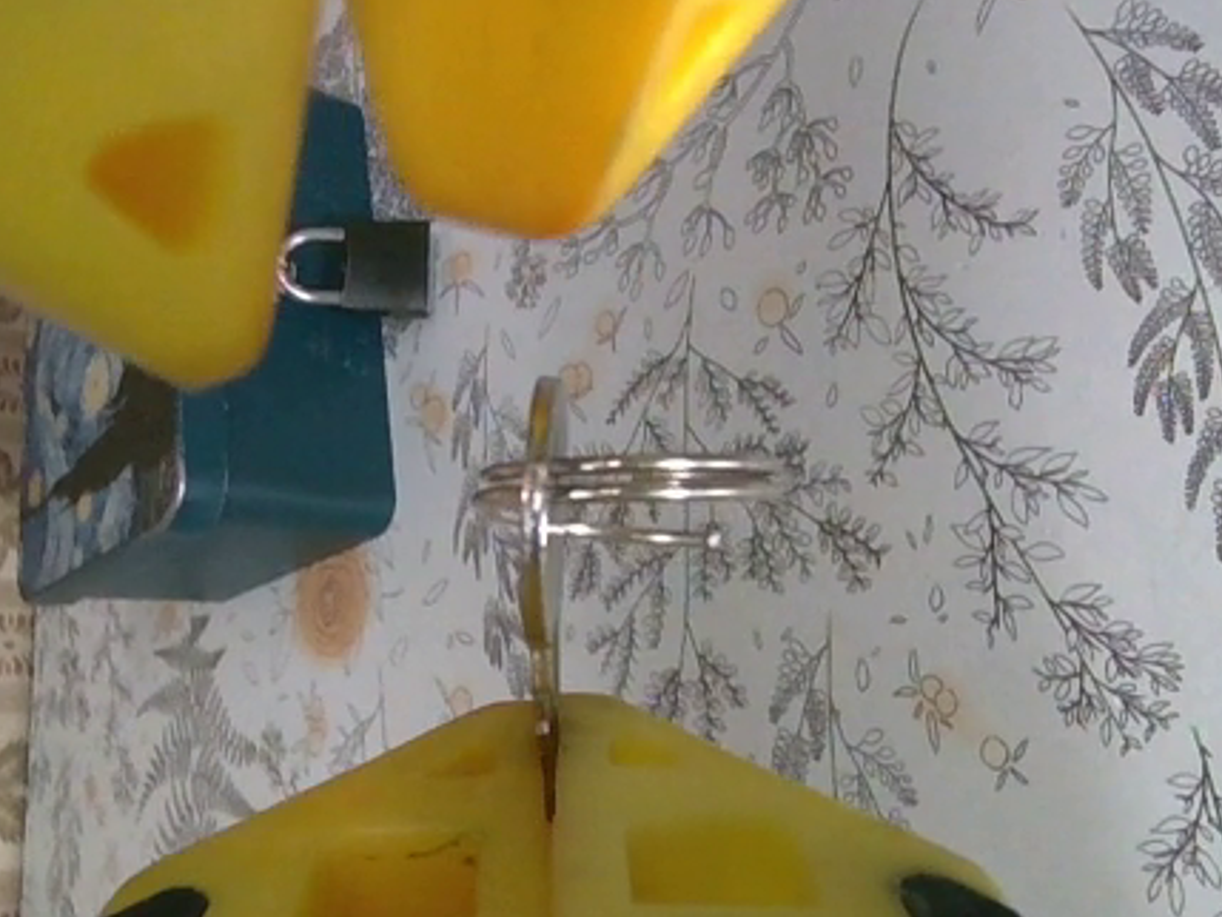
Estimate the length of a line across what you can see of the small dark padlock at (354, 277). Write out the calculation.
Physical size ≈ 2.8 cm
Edges: (354, 223), (354, 308)
Apparent size = 308 - 223 = 85 px
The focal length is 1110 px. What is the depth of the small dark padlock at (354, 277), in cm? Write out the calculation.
Depth = focal length * physical size / apparent size = 1110 * 2.8 / 85 = 36.6 cm
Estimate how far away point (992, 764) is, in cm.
21.1
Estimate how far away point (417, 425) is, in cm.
36.3
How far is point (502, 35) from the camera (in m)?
0.060
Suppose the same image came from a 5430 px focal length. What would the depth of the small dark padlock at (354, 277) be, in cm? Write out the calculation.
Depth = focal length * physical size / apparent size = 5430 * 2.8 / 85 = 178.9 cm
